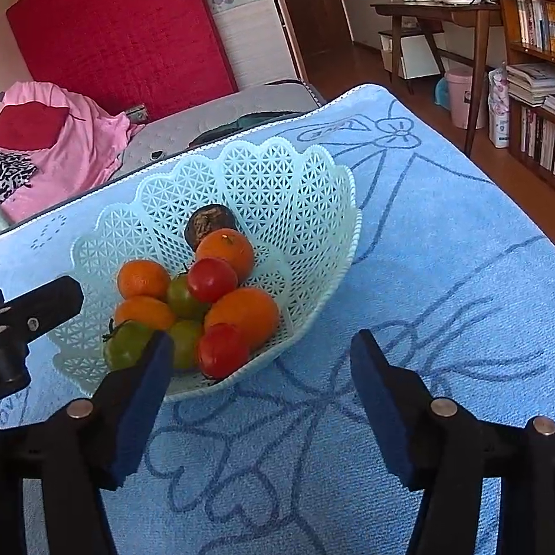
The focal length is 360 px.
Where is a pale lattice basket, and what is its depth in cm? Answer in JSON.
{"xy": [293, 204], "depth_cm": 26.3}
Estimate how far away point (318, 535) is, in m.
0.115
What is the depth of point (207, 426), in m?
0.178
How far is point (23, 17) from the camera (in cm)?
234.1
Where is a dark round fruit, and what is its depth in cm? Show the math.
Location: (211, 217)
Edge pixels: (184, 236), (231, 212)
Span in the image = √((231 − 184)² + (236 − 212)²) = 53 px
True span ≈ 4.1 cm
Distance = focal length × true span / span in the image = 360 × 4.1 / 53 = 27.8 cm
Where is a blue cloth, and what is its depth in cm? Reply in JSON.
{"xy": [263, 508], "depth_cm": 13.3}
